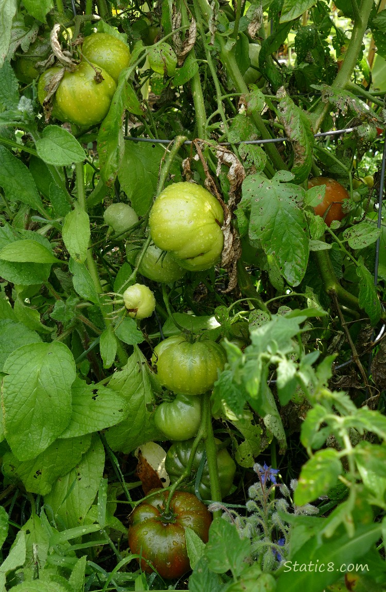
The ripening red tomato near 330,199 has a width of 0.050 m.
The unripe tomato cluster near 88,82 is at a depth of 0.794 m.
The estimated width of the green tomato near 189,225 is 0.071 m.
The span of the small green tomato near 139,301 from edge to edge is 0.029 m.
At its longest, the unripe tomato cluster near 88,82 measures roughly 0.099 m.
Measured in 3D, the distance from the unripe tomato cluster near 88,82 to the ripening red tomato near 330,199 is 0.307 m.
